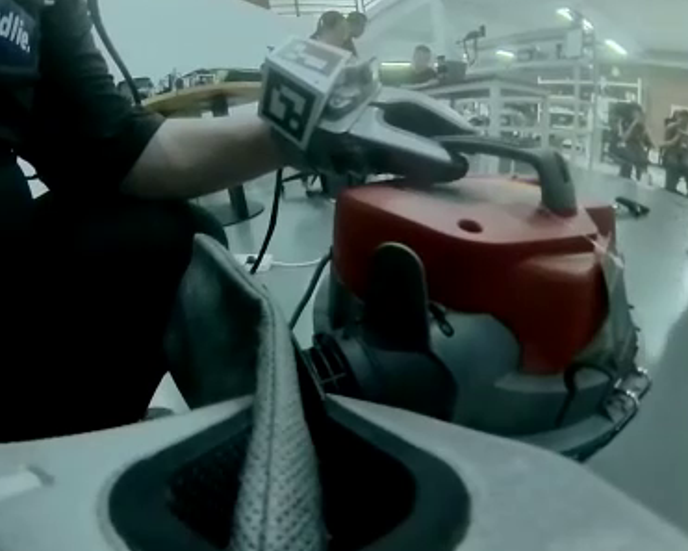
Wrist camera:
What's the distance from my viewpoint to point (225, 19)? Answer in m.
around 2.67m

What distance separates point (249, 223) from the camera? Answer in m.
around 1.52m

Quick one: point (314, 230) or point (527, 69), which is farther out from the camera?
point (527, 69)

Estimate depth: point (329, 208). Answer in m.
around 1.63m

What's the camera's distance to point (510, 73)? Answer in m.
around 2.93m

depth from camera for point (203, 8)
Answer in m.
around 2.41m

